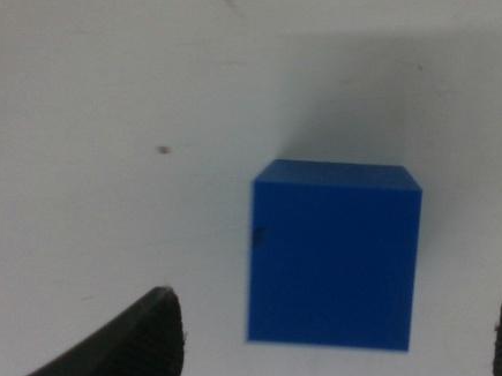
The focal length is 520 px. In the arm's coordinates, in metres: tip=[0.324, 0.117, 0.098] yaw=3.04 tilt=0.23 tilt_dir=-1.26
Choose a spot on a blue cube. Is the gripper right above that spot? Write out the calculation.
Blue cube: pixel (335, 252)
Where the gripper would land: (345, 277)
Gap right in the picture: about -0.003 m
Gap up in the picture: about 0.008 m
Picture right, in the arm's axes = (cos(yaw), sin(yaw)) = (cos(3.04), sin(3.04)) = (-0.995, 0.101)
Picture up, in the arm's axes = (-sin(yaw), cos(yaw)) = (-0.101, -0.995)
Move = gap right * picture right + gap up * picture up = -0.003 * (-0.995, 0.101) + 0.008 * (-0.101, -0.995) = (0.002, -0.008) m
Target = tip + move = (0.324, 0.117) + (0.002, -0.008) = (0.326, 0.109) m
Distance to move = sqrt(0.002^2 + (-0.008)^2) = 0.008 m
Lined up (within 0.02 m)? 0.008 < 0.02, so yes
